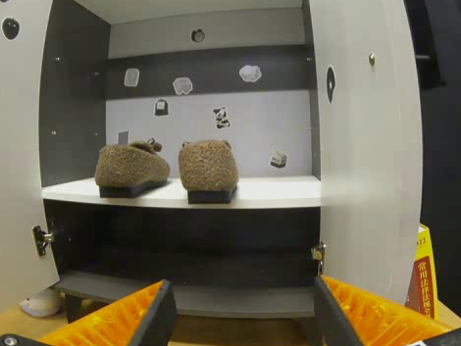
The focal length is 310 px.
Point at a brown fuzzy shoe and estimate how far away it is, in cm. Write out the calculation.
Pixel: (208, 163)
Edges: (179, 172), (236, 172)
Span in the image = 236 − 179 = 57 px
Actual span ≈ 7.3 cm
Depth = focal length × actual span / span in the image = 310 × 7.3 / 57 = 39.7 cm
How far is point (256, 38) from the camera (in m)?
0.736
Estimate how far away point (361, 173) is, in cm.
24.2
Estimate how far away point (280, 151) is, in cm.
72.6
